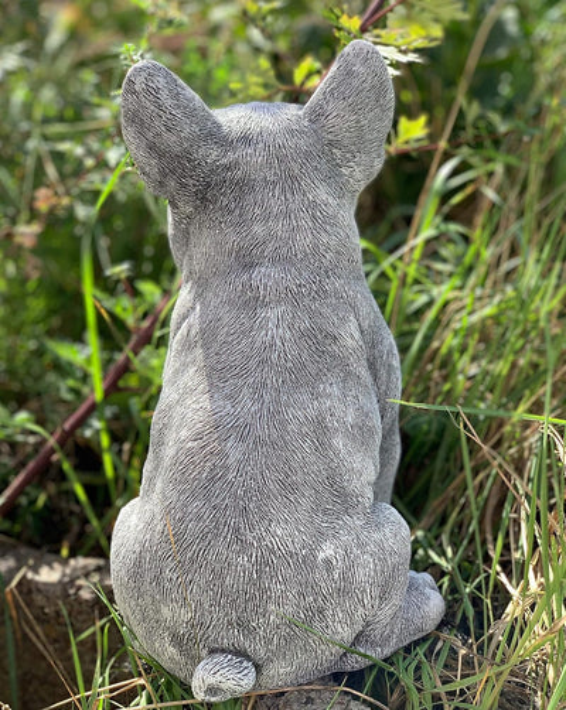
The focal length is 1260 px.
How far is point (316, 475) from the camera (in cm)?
63.6
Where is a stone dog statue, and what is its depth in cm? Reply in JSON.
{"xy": [269, 398], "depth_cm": 63.7}
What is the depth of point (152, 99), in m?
0.640
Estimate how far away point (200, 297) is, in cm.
66.8
